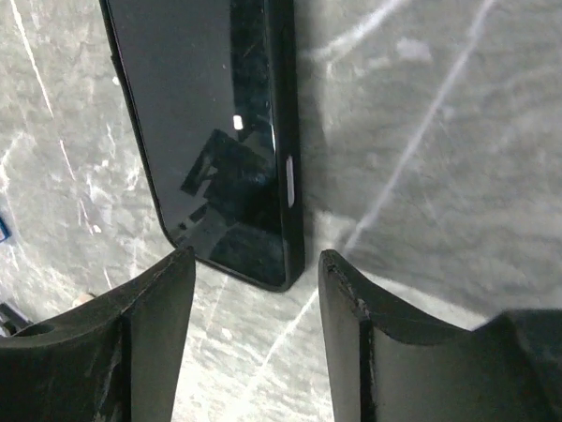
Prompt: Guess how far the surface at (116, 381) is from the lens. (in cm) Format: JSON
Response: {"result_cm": 7.6}

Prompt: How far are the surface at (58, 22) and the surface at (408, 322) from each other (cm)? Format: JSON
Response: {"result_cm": 19.4}

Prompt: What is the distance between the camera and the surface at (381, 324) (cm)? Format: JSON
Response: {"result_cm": 7.7}

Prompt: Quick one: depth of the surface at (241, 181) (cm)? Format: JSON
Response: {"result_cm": 14.8}

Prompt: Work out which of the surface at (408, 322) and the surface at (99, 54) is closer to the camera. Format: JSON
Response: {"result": "surface at (408, 322)"}

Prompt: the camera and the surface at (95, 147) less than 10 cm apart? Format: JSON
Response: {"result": false}

